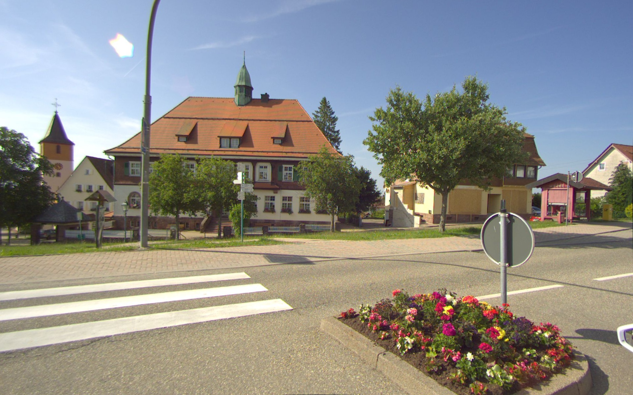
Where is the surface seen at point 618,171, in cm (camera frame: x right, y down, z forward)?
(4745, -438, 5134)

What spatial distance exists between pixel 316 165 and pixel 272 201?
10.8 m

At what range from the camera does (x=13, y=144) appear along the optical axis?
30.8 meters

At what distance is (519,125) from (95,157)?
69.0 metres

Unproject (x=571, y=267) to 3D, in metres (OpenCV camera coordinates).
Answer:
(6.12, 1.58, 7.85)

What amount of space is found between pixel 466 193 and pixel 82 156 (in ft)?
205

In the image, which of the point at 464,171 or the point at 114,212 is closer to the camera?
the point at 464,171

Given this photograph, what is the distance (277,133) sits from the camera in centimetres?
4034

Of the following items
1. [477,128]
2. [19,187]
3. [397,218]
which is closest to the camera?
[477,128]

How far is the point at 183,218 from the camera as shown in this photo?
39047 mm

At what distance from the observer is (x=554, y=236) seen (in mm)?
14458

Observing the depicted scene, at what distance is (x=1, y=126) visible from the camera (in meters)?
30.6

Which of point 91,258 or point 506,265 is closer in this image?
point 506,265

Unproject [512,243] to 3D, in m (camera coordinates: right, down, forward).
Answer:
(2.17, 0.47, 3.64)

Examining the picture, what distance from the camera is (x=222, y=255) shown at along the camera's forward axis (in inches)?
320

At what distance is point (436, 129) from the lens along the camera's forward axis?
14153 millimetres

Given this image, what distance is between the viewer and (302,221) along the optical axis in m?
38.8

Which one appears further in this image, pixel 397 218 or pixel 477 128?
pixel 397 218

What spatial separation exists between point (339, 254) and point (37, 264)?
6720 mm

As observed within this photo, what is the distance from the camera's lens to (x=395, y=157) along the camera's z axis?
592 inches

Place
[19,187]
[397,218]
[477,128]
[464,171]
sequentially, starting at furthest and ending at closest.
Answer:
[397,218]
[19,187]
[464,171]
[477,128]

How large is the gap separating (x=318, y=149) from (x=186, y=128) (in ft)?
63.5

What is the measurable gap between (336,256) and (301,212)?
1196 inches
